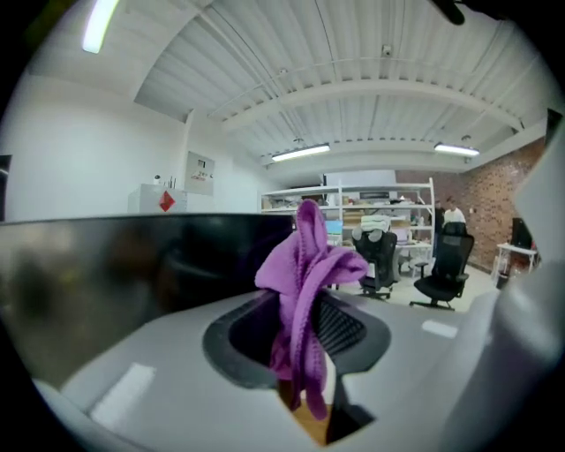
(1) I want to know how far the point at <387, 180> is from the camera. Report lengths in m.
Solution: Approx. 3.457 m
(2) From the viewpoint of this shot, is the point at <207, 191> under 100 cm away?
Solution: No
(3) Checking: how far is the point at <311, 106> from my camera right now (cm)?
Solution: Approx. 146.6 cm
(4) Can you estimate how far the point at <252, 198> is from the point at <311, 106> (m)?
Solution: Approx. 2.003 m
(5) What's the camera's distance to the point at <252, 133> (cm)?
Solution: Approx. 210.1 cm
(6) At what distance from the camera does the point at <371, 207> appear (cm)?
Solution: Approx. 211.1 cm
